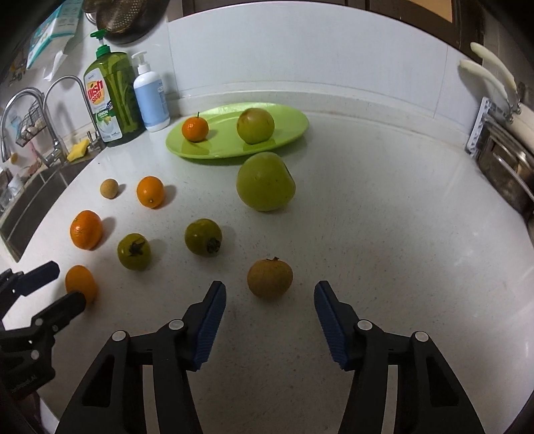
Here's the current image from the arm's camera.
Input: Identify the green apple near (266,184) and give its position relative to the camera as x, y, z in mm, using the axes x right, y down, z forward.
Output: [-3, -34, 151]
